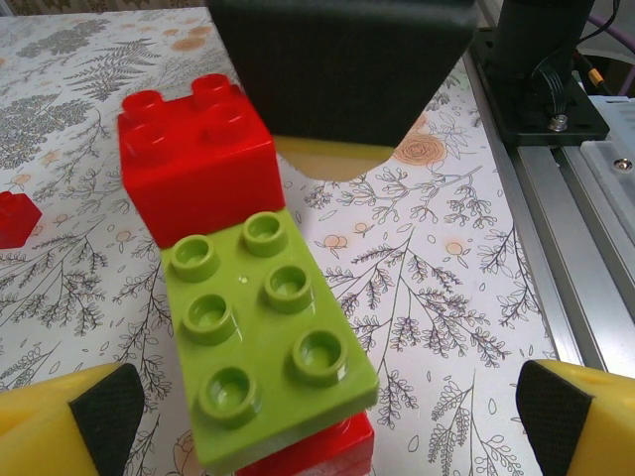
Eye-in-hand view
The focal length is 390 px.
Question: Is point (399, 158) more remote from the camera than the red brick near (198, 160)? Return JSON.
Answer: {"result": true}

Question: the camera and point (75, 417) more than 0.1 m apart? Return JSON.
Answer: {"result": false}

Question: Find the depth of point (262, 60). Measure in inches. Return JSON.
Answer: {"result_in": 3.5}

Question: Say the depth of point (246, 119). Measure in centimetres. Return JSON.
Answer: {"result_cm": 8.3}

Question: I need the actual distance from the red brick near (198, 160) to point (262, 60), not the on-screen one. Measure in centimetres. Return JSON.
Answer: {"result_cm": 3.0}

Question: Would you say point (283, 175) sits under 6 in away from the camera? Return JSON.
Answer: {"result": false}

